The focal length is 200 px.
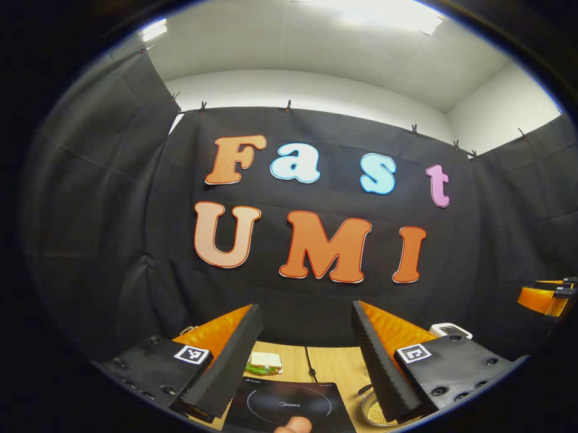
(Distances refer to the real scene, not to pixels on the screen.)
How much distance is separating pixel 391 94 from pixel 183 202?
7.456ft

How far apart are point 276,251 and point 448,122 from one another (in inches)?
92.94

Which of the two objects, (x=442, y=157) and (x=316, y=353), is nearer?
(x=316, y=353)

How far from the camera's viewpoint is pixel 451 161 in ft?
2.668

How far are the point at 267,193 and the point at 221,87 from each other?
6.233ft

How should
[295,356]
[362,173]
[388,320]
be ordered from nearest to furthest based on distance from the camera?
[388,320] < [295,356] < [362,173]

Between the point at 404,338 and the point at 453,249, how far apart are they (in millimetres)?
960

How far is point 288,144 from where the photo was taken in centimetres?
86.9

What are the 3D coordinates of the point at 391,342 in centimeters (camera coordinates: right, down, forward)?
(5.4, 7.8, 7.1)

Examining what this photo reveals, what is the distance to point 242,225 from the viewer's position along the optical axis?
0.746 metres

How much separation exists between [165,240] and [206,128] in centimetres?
72.9

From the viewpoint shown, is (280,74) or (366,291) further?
(280,74)

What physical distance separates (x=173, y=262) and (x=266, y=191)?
21.72 inches

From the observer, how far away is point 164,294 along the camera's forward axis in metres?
0.661

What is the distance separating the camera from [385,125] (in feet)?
2.981

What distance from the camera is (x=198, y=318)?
2.289 feet

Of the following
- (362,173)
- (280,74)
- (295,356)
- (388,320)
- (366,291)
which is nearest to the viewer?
(388,320)

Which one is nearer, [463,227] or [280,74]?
[463,227]

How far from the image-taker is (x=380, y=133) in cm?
88.7

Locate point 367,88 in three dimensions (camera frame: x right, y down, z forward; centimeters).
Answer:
(83.5, -162.5, 154.1)

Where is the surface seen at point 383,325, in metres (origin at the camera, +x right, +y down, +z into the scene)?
(0.060, 0.080, 0.094)

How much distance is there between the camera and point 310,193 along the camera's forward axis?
0.787 m

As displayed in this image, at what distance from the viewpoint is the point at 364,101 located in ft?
4.718
